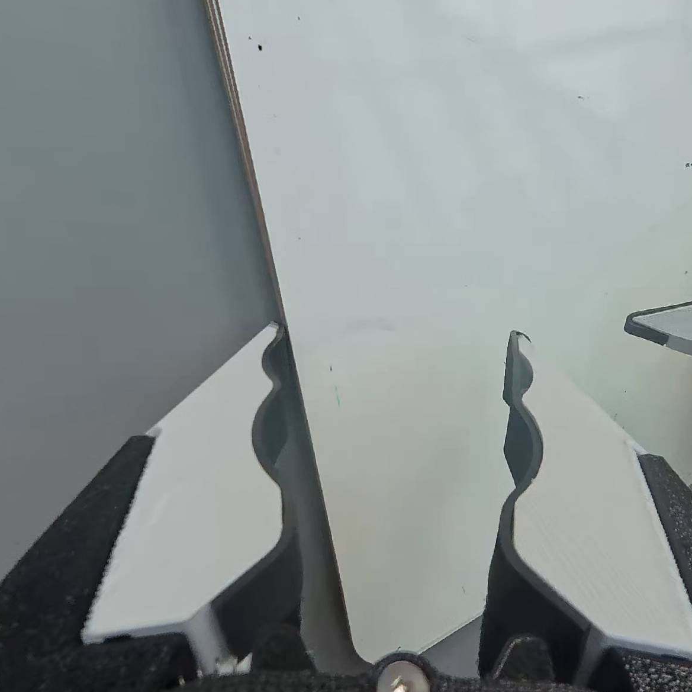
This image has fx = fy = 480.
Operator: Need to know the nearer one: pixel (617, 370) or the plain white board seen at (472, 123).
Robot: The plain white board seen at (472, 123).
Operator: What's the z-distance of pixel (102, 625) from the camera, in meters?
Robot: 0.062 m.
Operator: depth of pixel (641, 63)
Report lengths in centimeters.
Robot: 18.3 cm.
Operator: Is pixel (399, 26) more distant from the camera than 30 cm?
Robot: Nope.
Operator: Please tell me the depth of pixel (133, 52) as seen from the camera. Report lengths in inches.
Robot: 5.2 in.
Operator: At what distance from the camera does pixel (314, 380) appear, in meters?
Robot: 0.149 m.
